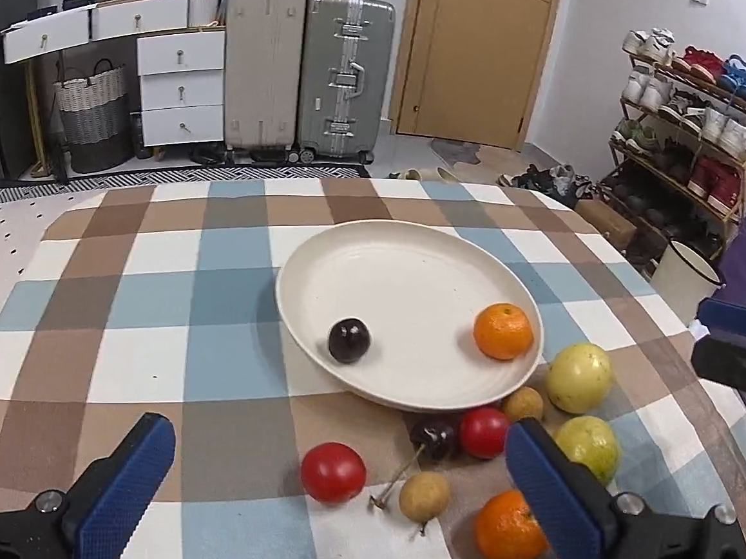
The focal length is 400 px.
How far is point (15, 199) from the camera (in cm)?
134.8
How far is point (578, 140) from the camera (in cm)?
214.8
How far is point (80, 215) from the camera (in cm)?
38.0
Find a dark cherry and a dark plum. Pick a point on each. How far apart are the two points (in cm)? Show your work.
Dark cherry: at (433, 440), depth ≈ 20.5 cm
Dark plum: at (350, 341), depth ≈ 25.0 cm
Offset in the image plane ≈ 6.9 cm
Depth offset = 25.0 - 20.5 = 4.5 cm
Distance = √(offset in the image plane² + depth offset²) = √(6.9² + 4.5²) = 8.2 cm
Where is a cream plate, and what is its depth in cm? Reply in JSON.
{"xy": [413, 259], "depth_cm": 35.8}
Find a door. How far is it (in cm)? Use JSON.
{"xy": [478, 15], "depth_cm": 195.8}
